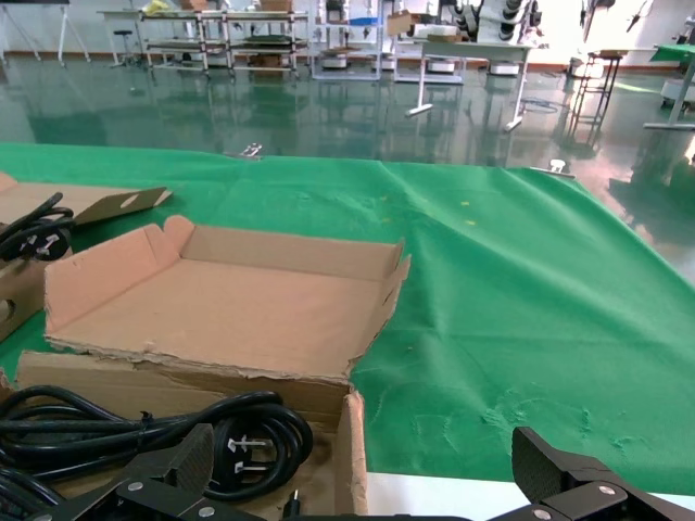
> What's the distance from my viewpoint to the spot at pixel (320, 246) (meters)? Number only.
0.44
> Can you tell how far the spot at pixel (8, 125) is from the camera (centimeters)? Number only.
325
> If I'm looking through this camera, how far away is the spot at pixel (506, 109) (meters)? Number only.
3.45
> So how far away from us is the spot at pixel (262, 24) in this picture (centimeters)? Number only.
465
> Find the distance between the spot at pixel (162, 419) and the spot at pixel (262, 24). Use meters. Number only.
5.23
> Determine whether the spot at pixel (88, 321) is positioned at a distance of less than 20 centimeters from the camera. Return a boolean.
False
